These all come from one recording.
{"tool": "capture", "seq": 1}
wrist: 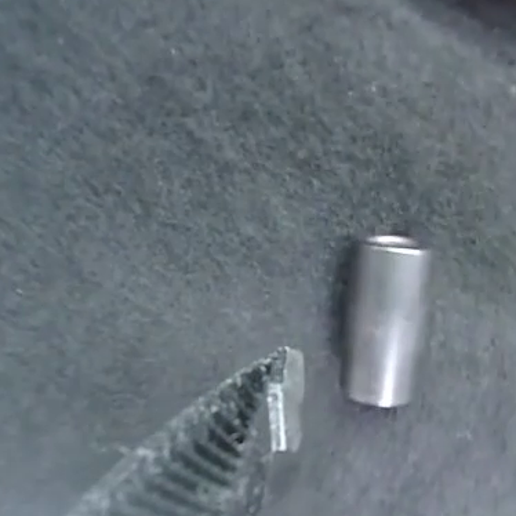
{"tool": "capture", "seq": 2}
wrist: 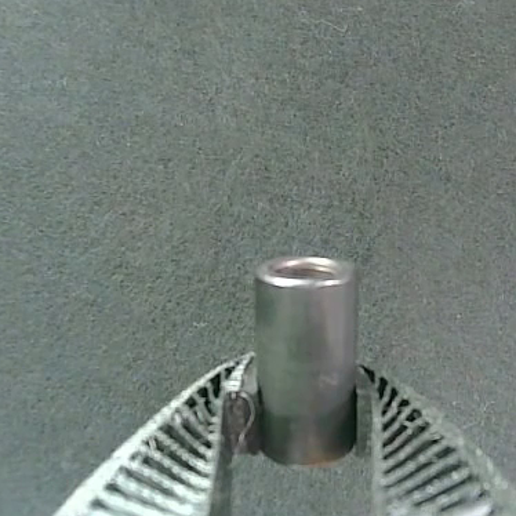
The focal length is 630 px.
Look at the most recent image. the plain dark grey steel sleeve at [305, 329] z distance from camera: 0.115 m
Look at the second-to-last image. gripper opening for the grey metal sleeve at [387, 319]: 0.019 m
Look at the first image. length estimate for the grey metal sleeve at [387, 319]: 0.042 m
